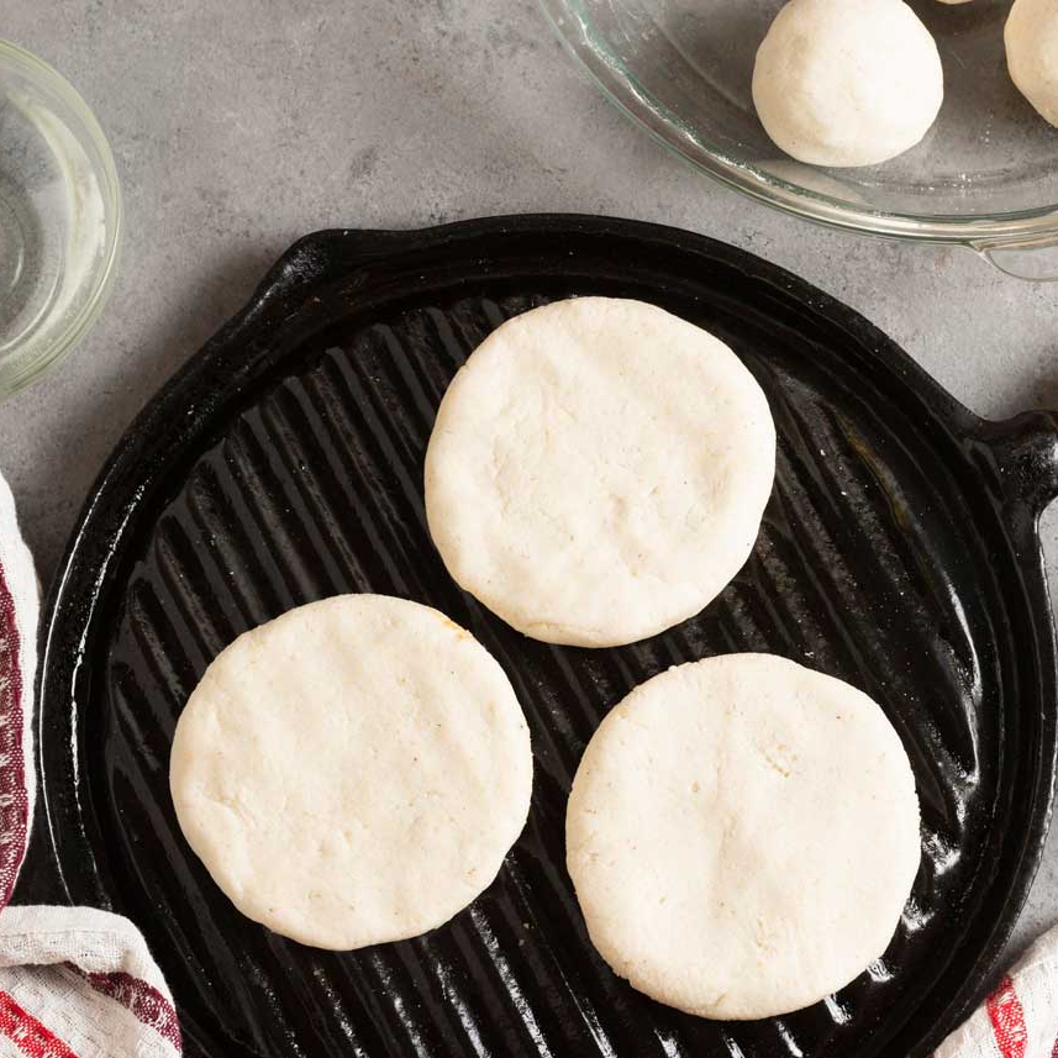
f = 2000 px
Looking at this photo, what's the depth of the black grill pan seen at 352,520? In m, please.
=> The black grill pan seen at 352,520 sits about 0.546m away.
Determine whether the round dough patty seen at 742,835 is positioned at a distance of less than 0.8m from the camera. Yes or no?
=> Yes.
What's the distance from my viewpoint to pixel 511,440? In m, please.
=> Maybe 0.537m.
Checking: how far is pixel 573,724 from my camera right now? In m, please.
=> About 0.542m.
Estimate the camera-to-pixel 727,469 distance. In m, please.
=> Its depth is about 0.533m.
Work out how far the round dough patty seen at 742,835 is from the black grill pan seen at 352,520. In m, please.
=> 0.136m
